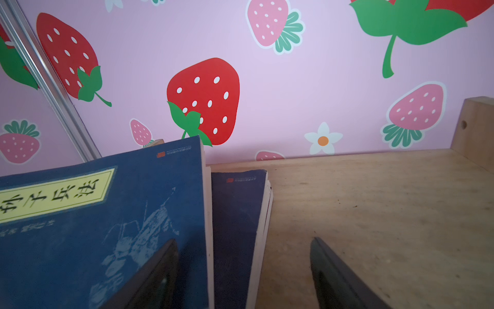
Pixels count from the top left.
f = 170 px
<question>I want a half-size crop that includes the navy book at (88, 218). Which half do I discard, right or left?</question>
<answer>right</answer>
<question>If the gripper swept sideways toward the navy book, which of its sides, right or left, would the gripper reach last, as seen from the camera?</question>
<answer>left</answer>
